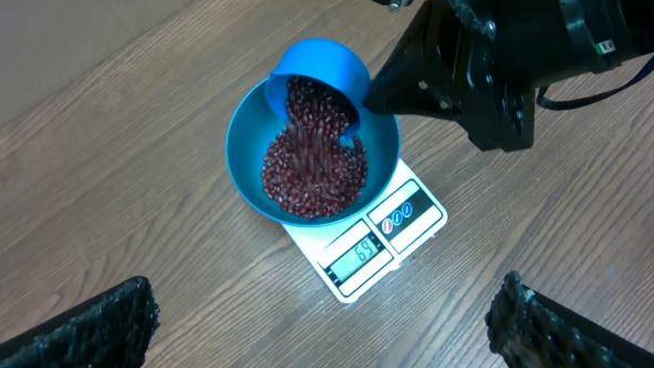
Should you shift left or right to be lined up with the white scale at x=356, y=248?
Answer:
Right.
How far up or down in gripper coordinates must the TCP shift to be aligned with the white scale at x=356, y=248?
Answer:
6.8 inches down.
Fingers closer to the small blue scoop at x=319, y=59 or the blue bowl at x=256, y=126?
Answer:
The small blue scoop.
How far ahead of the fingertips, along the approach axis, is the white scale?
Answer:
9.4 inches.
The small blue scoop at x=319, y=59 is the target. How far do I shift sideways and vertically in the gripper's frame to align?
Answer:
0.3 inches to the left, then 1.2 inches up.
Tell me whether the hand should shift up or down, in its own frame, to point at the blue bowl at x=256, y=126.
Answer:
Down.
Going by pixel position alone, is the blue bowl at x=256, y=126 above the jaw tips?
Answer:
Yes.
